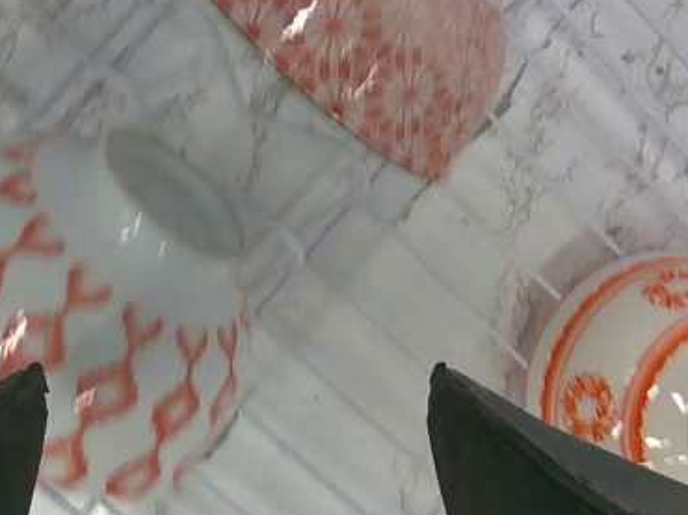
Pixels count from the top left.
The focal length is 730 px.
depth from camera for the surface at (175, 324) 0.174 m.
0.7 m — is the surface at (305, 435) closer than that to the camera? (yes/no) Yes.
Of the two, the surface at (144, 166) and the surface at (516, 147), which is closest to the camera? The surface at (144, 166).
